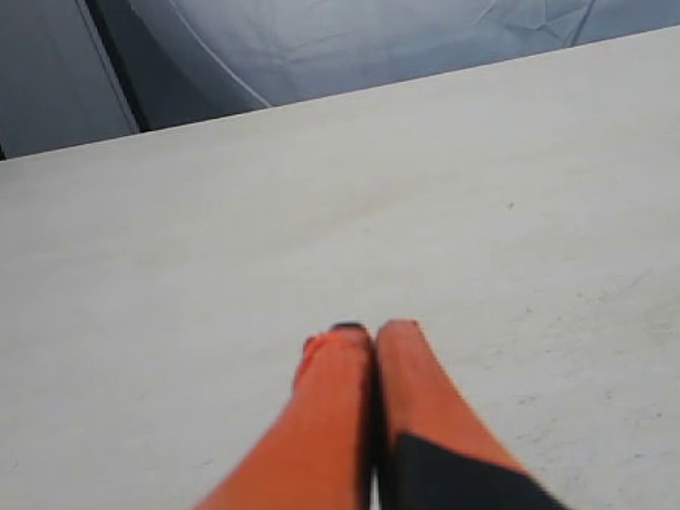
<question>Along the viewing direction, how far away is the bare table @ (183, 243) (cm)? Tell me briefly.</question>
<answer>About 55 centimetres from the camera.</answer>
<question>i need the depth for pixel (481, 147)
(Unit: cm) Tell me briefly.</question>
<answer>That's 57 centimetres.</answer>
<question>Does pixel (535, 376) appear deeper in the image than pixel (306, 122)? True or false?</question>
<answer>False</answer>
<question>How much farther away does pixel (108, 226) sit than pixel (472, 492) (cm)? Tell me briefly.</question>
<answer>Pixel (108, 226) sits 52 centimetres further back.</answer>
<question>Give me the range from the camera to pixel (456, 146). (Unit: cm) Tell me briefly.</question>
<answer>Around 58 centimetres.</answer>
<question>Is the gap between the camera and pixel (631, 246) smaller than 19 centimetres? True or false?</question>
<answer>False</answer>
